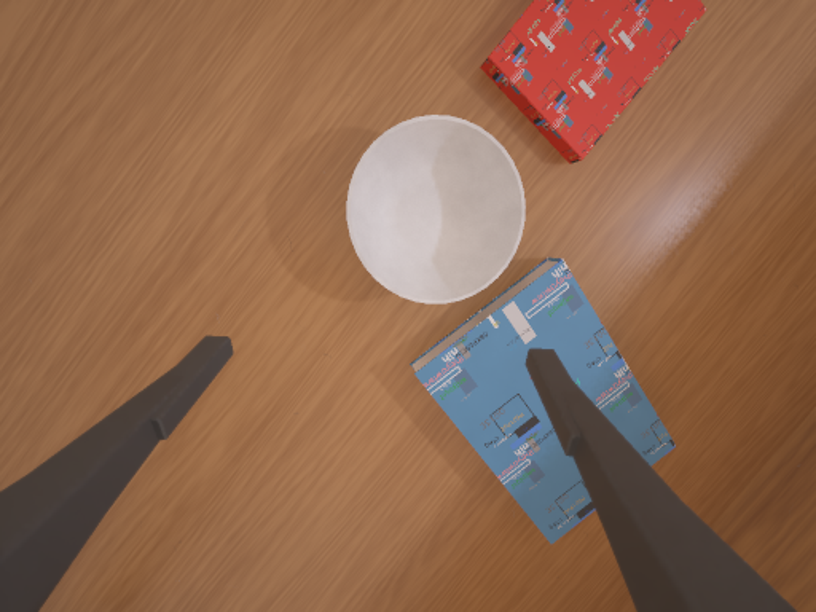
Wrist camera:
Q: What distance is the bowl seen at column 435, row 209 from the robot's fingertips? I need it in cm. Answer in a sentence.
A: The straight-line distance between the gripper tips and the bowl seen at column 435, row 209 is 22.3 cm.
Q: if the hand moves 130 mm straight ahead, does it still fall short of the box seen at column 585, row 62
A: Yep.
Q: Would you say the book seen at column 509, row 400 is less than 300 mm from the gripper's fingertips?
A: Yep.
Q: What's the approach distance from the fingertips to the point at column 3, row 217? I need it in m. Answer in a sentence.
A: Measured along the approach axis, the fingertips are short of the point at column 3, row 217 by 0.164 m.
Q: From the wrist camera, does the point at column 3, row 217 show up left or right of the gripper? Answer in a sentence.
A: Measured against the claw, the point at column 3, row 217 lies left.
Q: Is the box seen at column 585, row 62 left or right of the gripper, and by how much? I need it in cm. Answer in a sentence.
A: The lateral move that lines the hand up with the box seen at column 585, row 62 is 15.6 cm right.
